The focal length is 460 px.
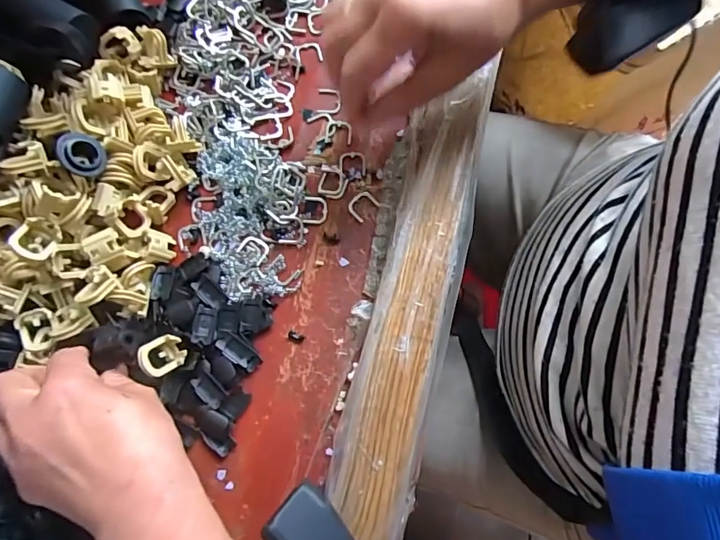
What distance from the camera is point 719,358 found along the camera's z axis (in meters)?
0.137

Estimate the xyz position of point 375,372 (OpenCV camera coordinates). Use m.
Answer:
(0.009, 0.061, 0.273)

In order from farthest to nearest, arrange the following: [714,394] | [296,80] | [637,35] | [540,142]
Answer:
[540,142] → [296,80] → [637,35] → [714,394]

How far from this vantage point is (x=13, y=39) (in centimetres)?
28.4

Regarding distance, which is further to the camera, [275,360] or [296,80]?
[296,80]

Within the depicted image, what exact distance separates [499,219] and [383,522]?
0.287 metres

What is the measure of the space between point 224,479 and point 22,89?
26.5 cm

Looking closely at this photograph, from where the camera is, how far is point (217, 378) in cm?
28.8

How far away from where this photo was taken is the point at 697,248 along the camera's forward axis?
15.2cm

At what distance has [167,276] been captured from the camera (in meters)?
0.303

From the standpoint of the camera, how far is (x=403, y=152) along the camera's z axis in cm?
31.5

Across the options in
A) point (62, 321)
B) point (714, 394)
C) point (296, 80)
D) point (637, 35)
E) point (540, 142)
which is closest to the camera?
point (714, 394)

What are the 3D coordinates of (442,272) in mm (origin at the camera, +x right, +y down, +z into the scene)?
(52, 2, 286)

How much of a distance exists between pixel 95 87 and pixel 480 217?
1.111 feet

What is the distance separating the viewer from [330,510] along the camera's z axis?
0.713 feet

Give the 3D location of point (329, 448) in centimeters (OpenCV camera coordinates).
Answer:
(-1.9, 11.1, 28.1)

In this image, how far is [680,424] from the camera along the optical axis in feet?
0.468

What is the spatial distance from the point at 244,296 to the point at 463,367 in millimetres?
216

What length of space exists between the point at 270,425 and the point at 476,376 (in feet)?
0.664

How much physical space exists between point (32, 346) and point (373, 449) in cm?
22.0

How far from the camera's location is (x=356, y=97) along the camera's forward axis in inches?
9.69

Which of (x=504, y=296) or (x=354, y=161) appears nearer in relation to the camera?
(x=354, y=161)

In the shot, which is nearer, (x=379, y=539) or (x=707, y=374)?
(x=707, y=374)
